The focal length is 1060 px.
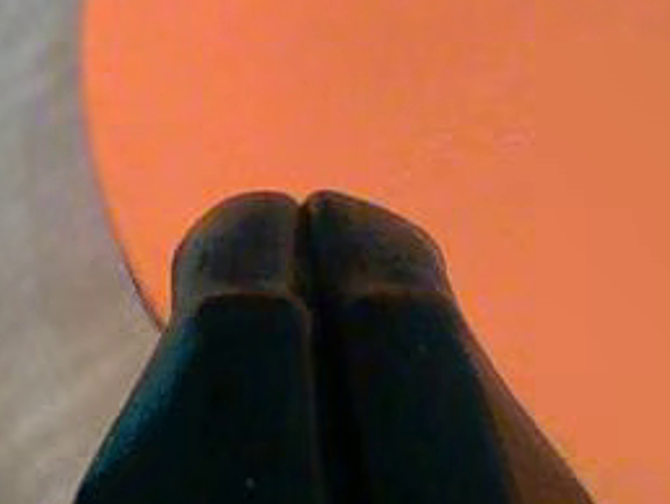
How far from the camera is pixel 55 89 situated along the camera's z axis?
8.35 inches

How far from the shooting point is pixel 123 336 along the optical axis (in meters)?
0.167

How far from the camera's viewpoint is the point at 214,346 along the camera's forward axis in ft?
0.238

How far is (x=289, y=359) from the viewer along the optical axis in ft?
0.233

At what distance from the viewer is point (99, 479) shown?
7.1cm

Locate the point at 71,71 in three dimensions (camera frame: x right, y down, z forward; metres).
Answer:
(-0.056, -0.038, 0.215)

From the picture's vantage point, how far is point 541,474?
0.229ft

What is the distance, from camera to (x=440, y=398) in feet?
0.225

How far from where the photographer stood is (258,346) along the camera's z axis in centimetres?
7.2

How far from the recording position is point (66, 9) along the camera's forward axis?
22.9cm
